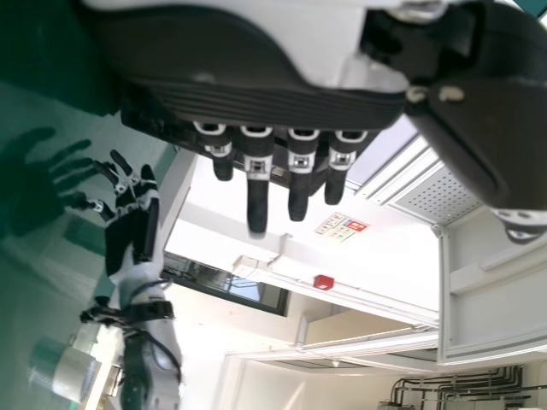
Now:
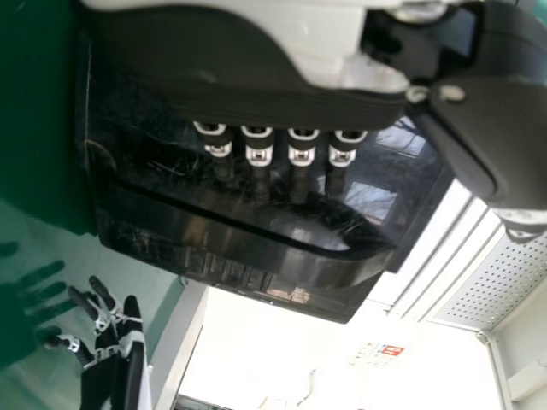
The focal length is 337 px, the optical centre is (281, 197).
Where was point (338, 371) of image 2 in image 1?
[307, 237]
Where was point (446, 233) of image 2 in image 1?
[417, 131]
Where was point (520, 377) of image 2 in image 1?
[460, 273]
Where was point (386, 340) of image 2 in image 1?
[352, 216]
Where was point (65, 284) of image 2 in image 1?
[91, 159]
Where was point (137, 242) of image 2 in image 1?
[154, 123]
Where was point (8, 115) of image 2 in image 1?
[58, 39]
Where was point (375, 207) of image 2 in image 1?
hidden
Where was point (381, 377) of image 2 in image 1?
[344, 249]
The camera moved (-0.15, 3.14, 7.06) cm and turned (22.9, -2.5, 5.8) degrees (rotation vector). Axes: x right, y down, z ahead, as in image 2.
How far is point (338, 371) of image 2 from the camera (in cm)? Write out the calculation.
Match in image 1: (307, 237)
Lens distortion: too large to triangulate
Estimated depth ≈ 90.9 cm
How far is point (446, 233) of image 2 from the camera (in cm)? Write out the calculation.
Match in image 1: (417, 131)
Lens distortion: too large to triangulate
Estimated depth ≈ 61.2 cm
